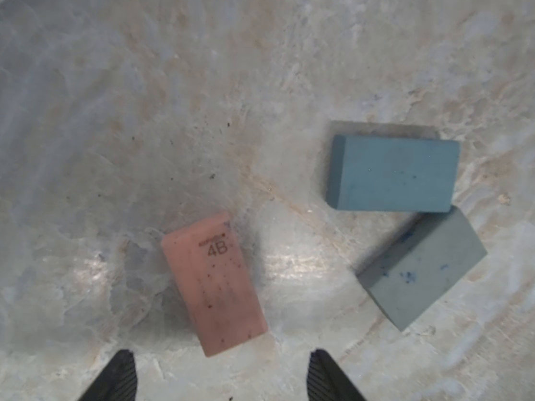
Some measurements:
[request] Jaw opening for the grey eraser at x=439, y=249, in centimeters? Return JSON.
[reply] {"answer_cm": 2.6}
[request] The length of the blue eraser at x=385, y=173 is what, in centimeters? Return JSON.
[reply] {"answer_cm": 4.6}
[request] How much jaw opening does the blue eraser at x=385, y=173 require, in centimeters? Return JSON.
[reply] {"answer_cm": 2.4}
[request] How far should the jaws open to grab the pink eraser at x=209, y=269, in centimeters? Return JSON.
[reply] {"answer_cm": 2.4}
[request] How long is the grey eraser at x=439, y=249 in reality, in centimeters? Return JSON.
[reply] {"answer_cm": 4.5}
